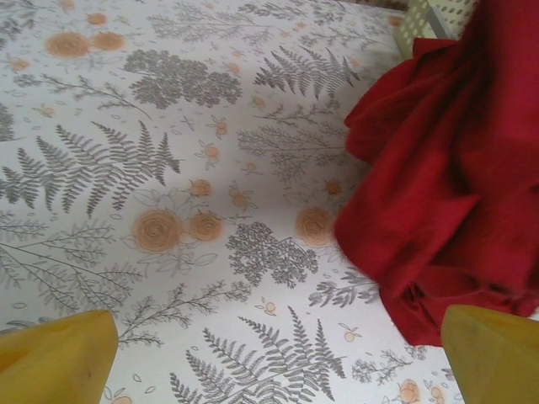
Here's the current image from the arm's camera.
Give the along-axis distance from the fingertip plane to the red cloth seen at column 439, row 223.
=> The remaining forward travel before the fingers are even with the red cloth seen at column 439, row 223 is 2.2 in.
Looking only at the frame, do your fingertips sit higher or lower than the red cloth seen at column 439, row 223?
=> The fingertips are lower in the frame.
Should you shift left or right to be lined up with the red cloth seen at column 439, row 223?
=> Relative to the end effector, the red cloth seen at column 439, row 223 falls on the right.
